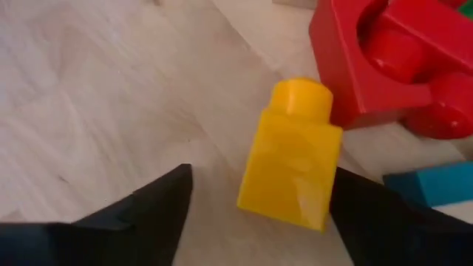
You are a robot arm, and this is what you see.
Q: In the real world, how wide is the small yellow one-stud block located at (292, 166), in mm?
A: 30 mm
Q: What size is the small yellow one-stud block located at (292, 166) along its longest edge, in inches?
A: 2.1 in
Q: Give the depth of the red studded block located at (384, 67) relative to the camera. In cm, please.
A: 9.3 cm
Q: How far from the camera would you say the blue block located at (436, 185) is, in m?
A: 0.090 m
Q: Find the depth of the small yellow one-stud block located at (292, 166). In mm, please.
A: 84 mm
